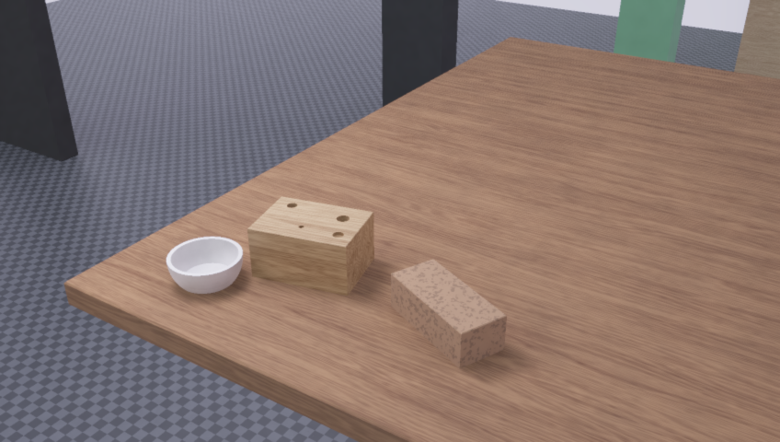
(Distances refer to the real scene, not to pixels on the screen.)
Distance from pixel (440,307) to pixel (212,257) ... 27.2 centimetres
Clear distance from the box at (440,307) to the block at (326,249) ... 4.7 centimetres
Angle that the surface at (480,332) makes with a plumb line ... 0°
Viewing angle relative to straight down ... 61°
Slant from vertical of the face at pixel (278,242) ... 0°
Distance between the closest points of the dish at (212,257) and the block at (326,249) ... 0.8 centimetres
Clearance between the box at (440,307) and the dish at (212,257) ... 15.8 centimetres
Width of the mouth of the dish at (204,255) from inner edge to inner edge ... 6.8 centimetres
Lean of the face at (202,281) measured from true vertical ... 8°
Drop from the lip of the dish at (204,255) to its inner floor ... 2.6 centimetres
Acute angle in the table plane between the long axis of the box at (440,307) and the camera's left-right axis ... 58°
